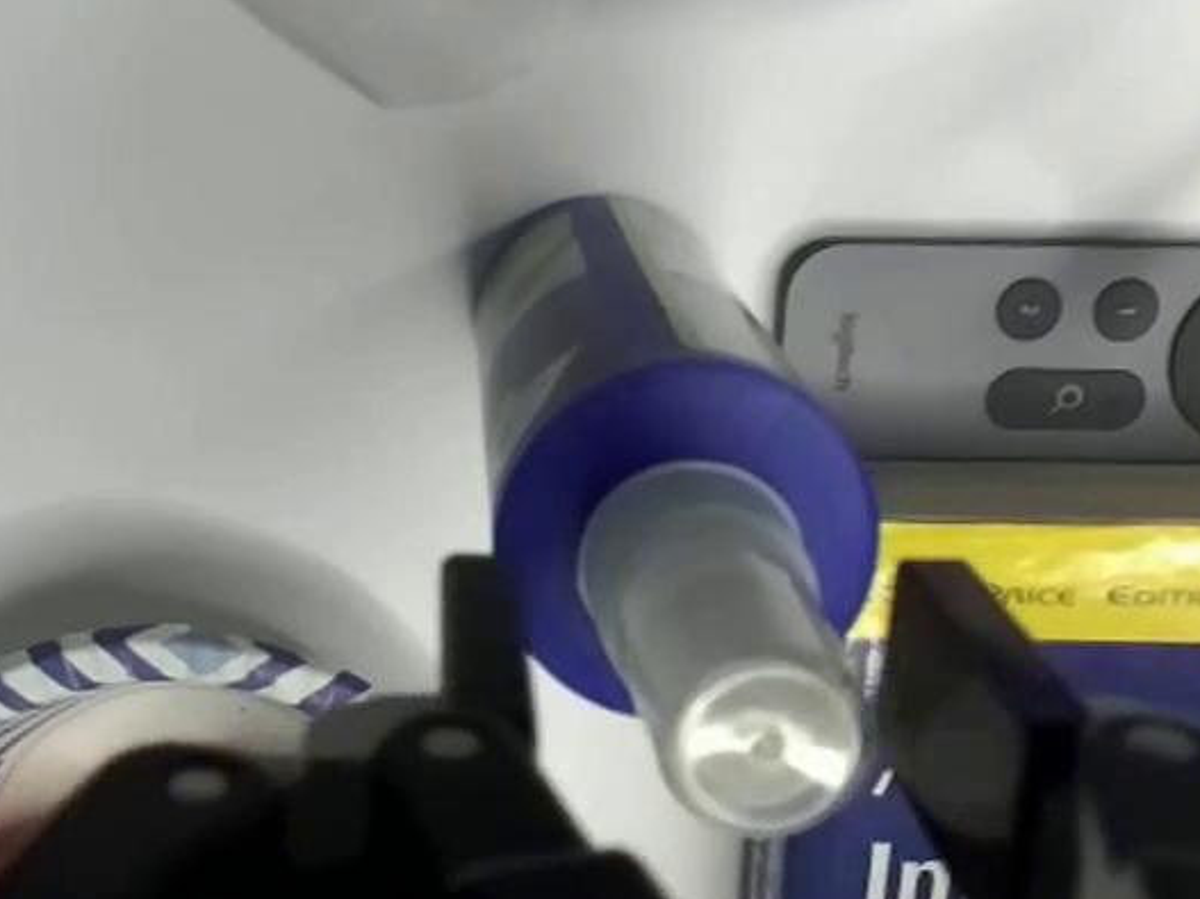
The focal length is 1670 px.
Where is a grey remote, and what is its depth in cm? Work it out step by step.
Position in the image: (1030, 351)
Endpoints: (1126, 460), (1129, 242)
Apparent span = sqrt((1129 - 1126)^2 + (460 - 242)^2) = 218 px
Actual span: about 4.5 cm
Distance = focal length * actual span / apparent span = 1670 * 4.5 / 218 = 34.5 cm
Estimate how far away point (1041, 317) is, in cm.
33.8
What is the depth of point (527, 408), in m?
0.227
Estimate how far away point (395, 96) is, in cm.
33.0
